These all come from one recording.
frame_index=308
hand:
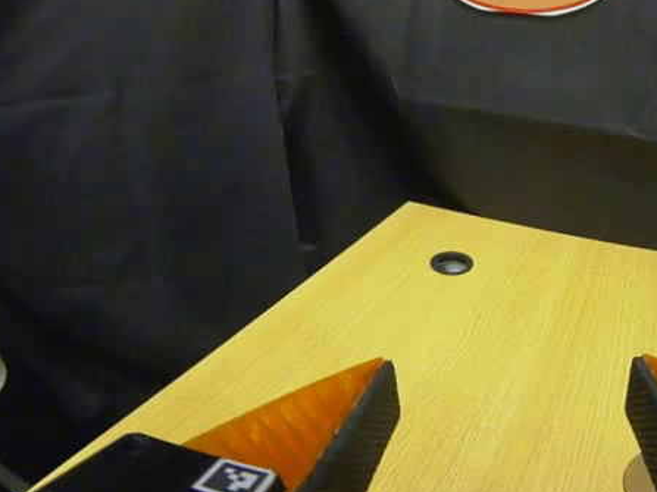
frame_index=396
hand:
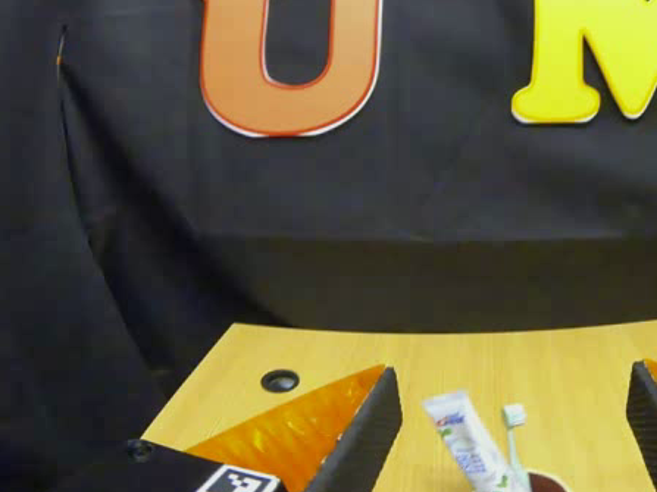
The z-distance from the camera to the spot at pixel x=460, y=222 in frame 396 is 597 millimeters.
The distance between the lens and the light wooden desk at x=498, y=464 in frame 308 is 311 millimeters.
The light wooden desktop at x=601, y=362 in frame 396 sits 541 millimeters from the camera.
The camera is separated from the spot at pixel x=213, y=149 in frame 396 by 666 millimeters.
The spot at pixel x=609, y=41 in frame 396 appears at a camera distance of 451 millimeters.
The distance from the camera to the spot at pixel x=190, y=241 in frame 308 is 743 millimeters.
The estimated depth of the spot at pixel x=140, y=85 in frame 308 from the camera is 603 millimeters.
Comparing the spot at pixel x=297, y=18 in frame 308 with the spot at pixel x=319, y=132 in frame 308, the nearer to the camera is the spot at pixel x=297, y=18 in frame 308.
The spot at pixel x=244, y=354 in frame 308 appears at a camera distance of 450 millimeters.
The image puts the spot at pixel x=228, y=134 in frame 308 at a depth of 697 millimeters.
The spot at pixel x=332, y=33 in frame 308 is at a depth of 641 millimeters.
